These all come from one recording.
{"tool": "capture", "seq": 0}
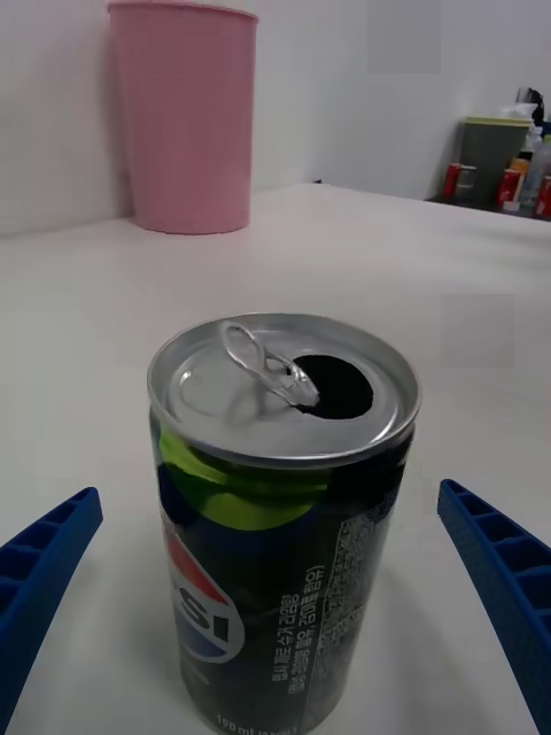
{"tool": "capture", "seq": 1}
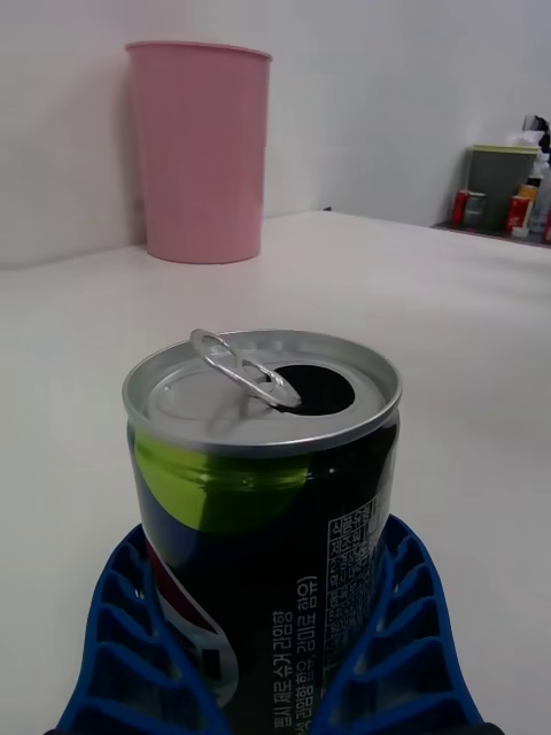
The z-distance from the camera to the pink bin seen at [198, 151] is 49.4 centimetres.
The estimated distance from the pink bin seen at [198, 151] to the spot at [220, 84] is 6.9 centimetres.
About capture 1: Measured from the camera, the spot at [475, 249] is 67.9 centimetres away.
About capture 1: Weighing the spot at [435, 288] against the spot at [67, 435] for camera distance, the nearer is the spot at [67, 435].
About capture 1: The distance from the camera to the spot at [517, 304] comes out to 47.4 centimetres.
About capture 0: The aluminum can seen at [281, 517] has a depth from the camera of 7.4 centimetres.
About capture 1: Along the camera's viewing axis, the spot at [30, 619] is 16.0 centimetres out.
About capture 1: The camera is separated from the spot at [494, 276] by 56.1 centimetres.
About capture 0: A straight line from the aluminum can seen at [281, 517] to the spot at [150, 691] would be 9.9 centimetres long.
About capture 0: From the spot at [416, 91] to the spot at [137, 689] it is 130.8 centimetres.
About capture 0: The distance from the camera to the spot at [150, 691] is 13.2 centimetres.
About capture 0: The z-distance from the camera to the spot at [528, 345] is 33.5 centimetres.
